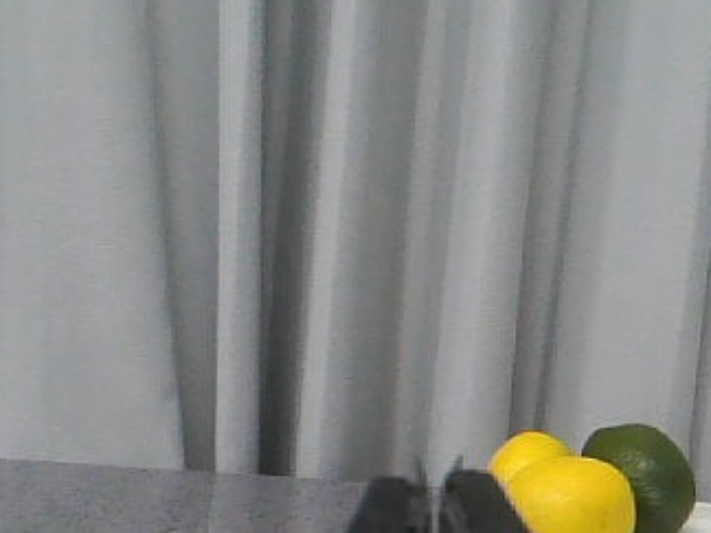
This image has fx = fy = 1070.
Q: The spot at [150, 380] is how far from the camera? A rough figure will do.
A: 0.75 m.
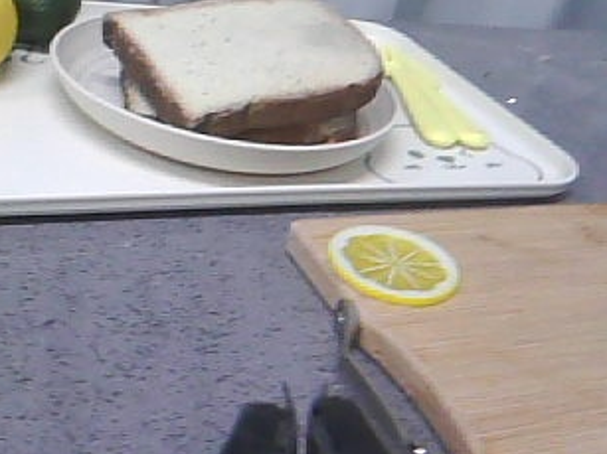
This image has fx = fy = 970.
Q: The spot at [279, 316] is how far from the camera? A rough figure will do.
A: 0.40 m.
